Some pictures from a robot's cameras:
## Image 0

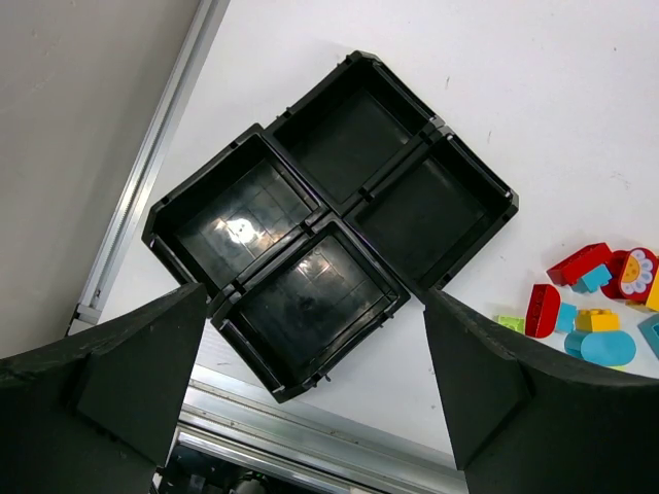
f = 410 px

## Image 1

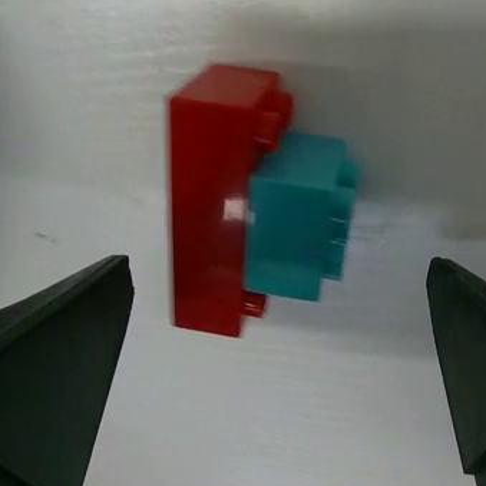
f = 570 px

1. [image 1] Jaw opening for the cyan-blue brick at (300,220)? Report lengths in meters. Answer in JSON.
{"result_m": 0.023}
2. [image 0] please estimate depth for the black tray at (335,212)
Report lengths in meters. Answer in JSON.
{"result_m": 0.408}
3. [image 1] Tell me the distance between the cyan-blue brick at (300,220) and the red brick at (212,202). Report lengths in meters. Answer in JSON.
{"result_m": 0.021}
